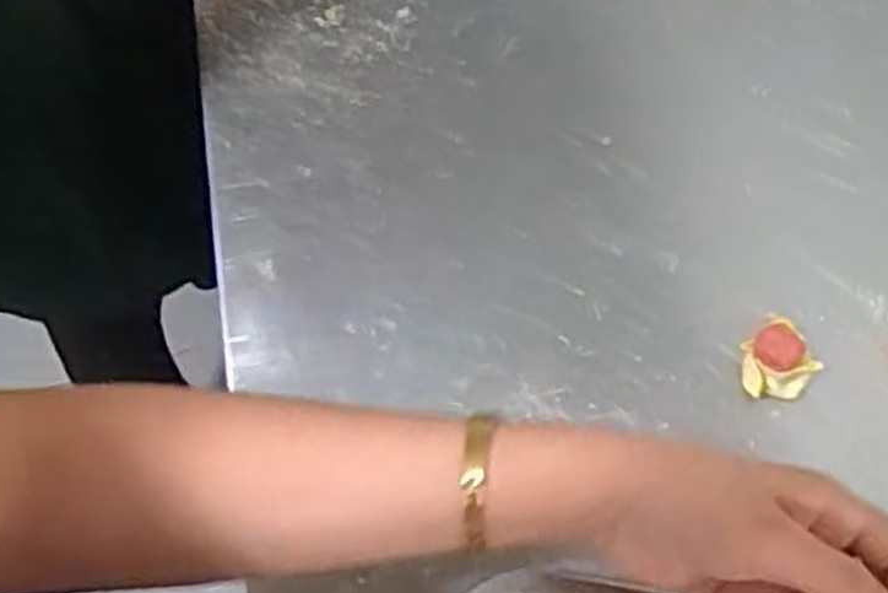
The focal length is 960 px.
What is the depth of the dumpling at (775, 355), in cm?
51.9
